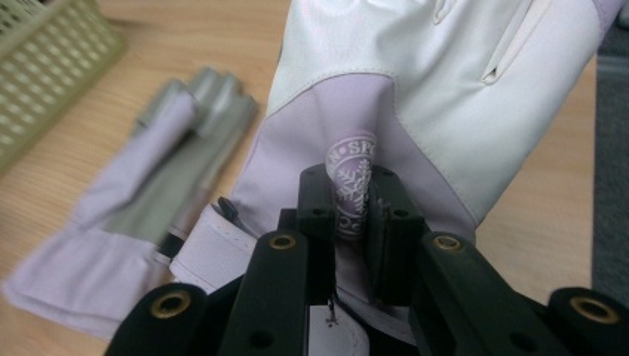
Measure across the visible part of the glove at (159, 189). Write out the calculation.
True span ≈ 21.8 cm
Opposite edges: (54, 320), (236, 95)
Apparent span = sqrt((236 - 54)^2 + (320 - 95)^2) = 289 px
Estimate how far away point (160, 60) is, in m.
0.396
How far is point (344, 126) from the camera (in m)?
0.093
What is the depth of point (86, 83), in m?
0.393
